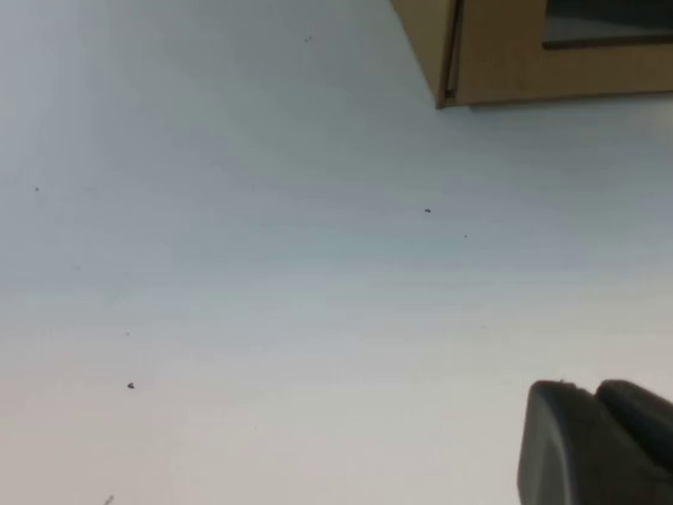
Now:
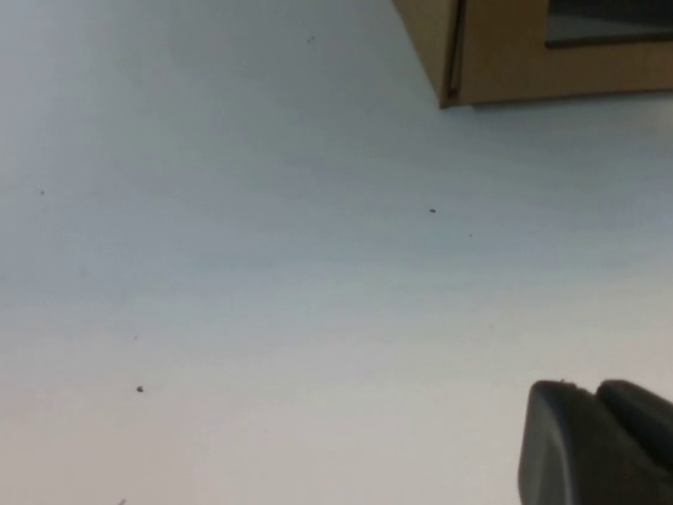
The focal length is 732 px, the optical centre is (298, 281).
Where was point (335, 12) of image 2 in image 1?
[333, 12]
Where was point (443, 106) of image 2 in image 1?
[439, 106]
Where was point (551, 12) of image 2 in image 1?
[548, 14]
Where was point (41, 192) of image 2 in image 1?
[35, 188]
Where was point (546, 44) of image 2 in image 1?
[543, 45]
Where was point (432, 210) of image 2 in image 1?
[427, 210]
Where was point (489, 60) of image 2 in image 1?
[486, 60]
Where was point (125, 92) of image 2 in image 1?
[121, 90]
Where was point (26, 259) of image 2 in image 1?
[18, 254]
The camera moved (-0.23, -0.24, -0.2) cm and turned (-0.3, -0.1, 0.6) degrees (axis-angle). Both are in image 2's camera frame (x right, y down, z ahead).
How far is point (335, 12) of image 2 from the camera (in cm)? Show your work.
Same point in image 1: (333, 12)
Lens distortion: small
Corrected for the turn = (333, 12) rotated by (0.3, 0.1, -0.6) degrees = (332, 7)
Shift in y = 7 - 12 = -5 px, too small to triangulate
Estimated depth ≈ 54.1 cm
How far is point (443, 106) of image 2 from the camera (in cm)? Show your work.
Same point in image 1: (439, 106)
Lens distortion: small
Corrected for the turn = (439, 106) rotated by (0.3, 0.1, -0.6) degrees = (439, 100)
Shift in y = 100 - 106 = -6 px, too small to triangulate
Estimated depth ≈ 42.7 cm
